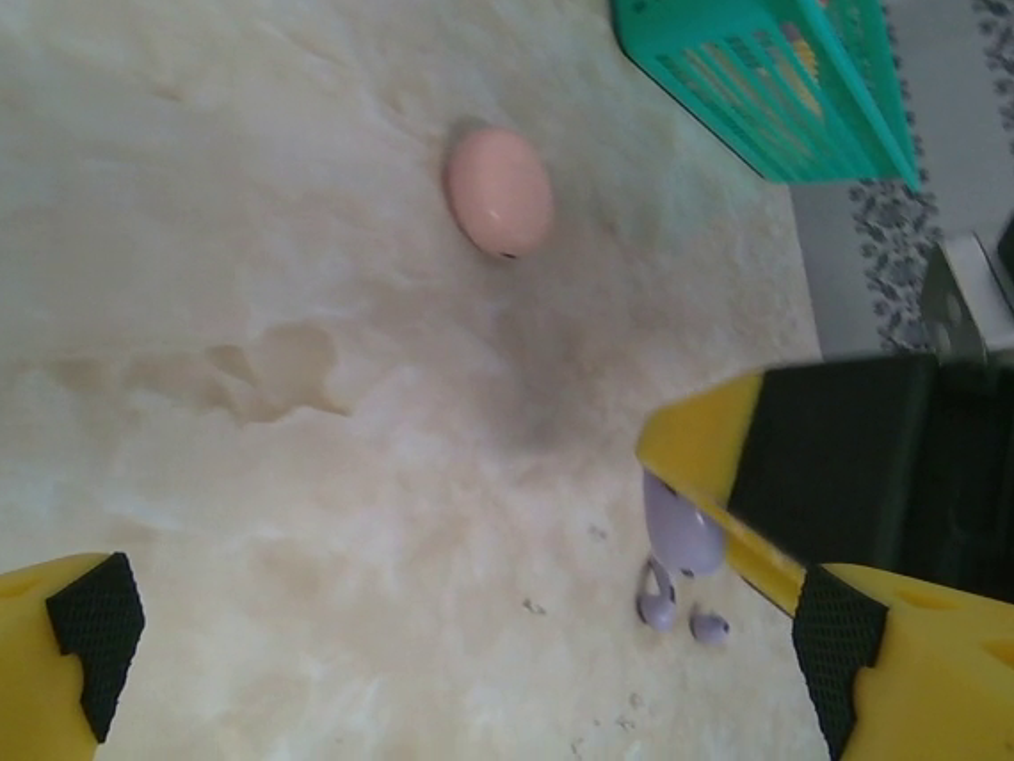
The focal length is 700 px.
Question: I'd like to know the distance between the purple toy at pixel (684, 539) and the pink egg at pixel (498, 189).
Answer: 13.2 centimeters

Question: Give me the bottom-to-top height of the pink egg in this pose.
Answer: 2.0 centimeters

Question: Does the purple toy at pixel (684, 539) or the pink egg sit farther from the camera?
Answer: The pink egg

